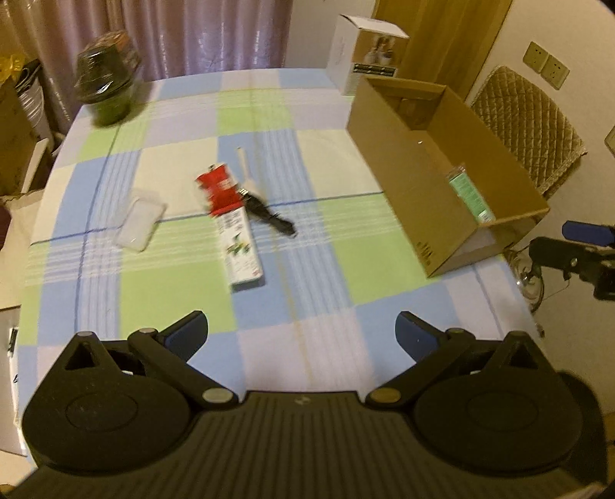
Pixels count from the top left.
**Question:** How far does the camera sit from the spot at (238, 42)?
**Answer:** 47.6 inches.

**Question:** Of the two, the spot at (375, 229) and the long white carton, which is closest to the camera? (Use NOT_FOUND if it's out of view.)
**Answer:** The long white carton.

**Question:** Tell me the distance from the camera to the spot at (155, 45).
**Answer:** 41.1 inches.

